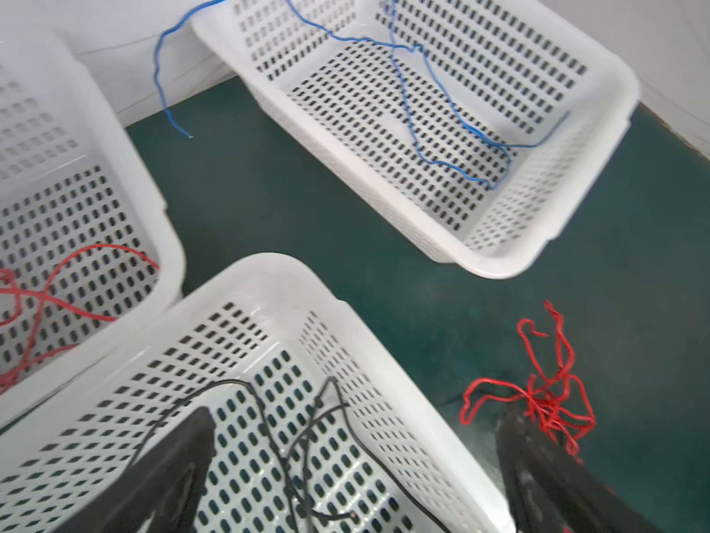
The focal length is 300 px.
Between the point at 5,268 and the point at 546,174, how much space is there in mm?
502

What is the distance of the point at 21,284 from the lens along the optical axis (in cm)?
26.8

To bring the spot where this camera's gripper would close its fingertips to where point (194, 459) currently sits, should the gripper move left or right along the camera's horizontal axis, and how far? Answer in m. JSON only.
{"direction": "left", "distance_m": 0.041}

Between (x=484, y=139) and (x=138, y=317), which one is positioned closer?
(x=138, y=317)

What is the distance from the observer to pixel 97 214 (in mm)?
298

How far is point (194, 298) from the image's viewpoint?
0.603 ft

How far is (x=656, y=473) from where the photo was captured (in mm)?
278

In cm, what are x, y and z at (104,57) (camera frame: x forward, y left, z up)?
(27.4, 23.8, 18.5)

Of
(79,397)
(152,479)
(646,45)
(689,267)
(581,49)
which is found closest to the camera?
(152,479)

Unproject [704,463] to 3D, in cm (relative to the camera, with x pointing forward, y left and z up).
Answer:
(28.3, -32.3, -17.0)

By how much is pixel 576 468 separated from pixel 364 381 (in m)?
0.142

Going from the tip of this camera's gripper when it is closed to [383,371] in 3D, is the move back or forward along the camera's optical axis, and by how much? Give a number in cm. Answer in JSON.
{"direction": "forward", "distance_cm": 8.5}

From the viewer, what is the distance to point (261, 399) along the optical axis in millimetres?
260

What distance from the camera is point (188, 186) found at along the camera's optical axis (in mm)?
316

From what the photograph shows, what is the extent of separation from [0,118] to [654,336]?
65.7 centimetres

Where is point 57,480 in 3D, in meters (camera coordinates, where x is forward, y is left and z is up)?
(0.193, 0.190, -0.128)

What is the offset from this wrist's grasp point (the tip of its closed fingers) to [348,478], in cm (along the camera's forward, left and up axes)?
(15.4, 0.4, -11.5)

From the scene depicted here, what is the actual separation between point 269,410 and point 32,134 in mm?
328

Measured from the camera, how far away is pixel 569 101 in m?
0.310

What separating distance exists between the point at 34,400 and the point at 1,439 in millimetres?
19

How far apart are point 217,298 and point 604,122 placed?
34.3cm

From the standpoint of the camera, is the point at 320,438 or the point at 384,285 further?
the point at 384,285

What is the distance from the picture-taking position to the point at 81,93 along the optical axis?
0.714 feet

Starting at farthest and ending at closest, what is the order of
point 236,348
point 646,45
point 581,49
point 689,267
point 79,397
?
point 646,45 → point 689,267 → point 581,49 → point 236,348 → point 79,397

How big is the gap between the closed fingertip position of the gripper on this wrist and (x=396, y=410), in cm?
9.6

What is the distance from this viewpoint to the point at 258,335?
25.3 cm
